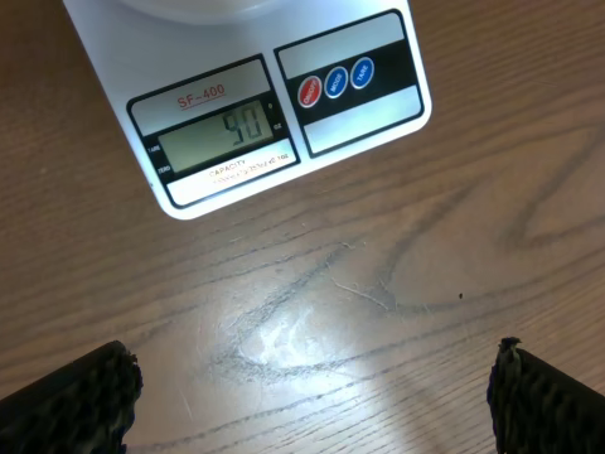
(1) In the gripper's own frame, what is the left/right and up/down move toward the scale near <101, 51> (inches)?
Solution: 3.7in to the left, 2.5in up
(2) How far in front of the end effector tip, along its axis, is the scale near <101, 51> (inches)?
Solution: 4.8in
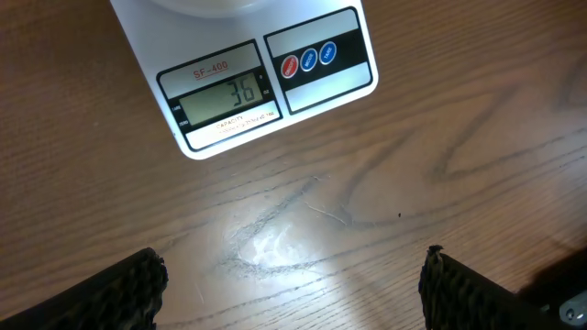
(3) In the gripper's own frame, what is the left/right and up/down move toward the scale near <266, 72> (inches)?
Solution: 0.7in to the left, 1.6in up
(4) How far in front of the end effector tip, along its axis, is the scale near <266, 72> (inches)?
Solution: 5.3in
